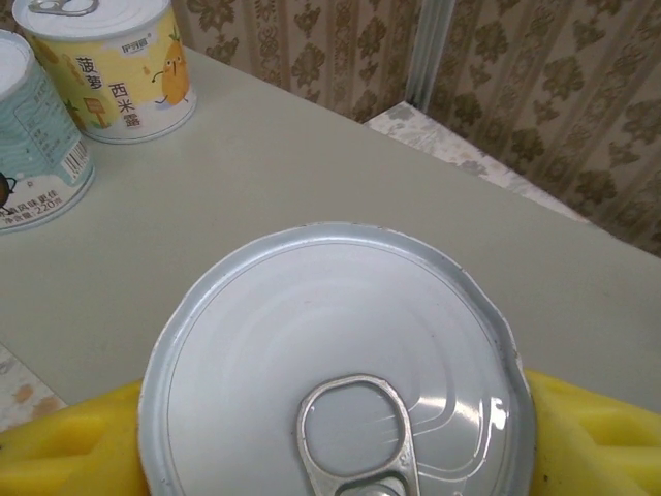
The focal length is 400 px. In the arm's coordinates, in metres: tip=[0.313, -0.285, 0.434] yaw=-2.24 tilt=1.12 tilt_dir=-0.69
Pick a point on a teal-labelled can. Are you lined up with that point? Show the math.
Teal-labelled can: pixel (46, 167)
Spot straight below the gripper: (341, 395)
Error right in the picture ≈ -0.136 m
Error up in the picture ≈ 0.114 m
Picture right, in the arm's axes = (cos(yaw), sin(yaw)) = (cos(-2.24), sin(-2.24)) = (-0.620, -0.784)
Picture up, in the arm's axes = (-sin(yaw), cos(yaw)) = (0.784, -0.620)
Move = error right · picture right + error up · picture up = -0.136 · (-0.620, -0.784) + 0.114 · (0.784, -0.620) = (0.174, 0.036) m
Goal = tip + move = (0.313, -0.285) + (0.174, 0.036) = (0.487, -0.249) m
Distance to move = √(0.174² + 0.036²) = 0.178 m
Lined up (within 0.02 m)? 0.178 ≥ 0.02, so no
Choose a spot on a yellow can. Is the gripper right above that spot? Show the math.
Yellow can: pixel (114, 57)
Spot straight below the gripper: (341, 395)
Error right in the picture ≈ -0.110 m
Error up in the picture ≈ 0.164 m
Picture right, in the arm's axes = (cos(yaw), sin(yaw)) = (cos(-2.24), sin(-2.24)) = (-0.620, -0.784)
Picture up, in the arm's axes = (-sin(yaw), cos(yaw)) = (0.784, -0.620)
Move = error right · picture right + error up · picture up = -0.110 · (-0.620, -0.784) + 0.164 · (0.784, -0.620) = (0.197, -0.015) m
Goal = tip + move = (0.313, -0.285) + (0.197, -0.015) = (0.510, -0.300) m
Distance to move = √(0.197² + (-0.015)²) = 0.198 m
Lined up (within 0.02 m)? 0.198 ≥ 0.02, so no
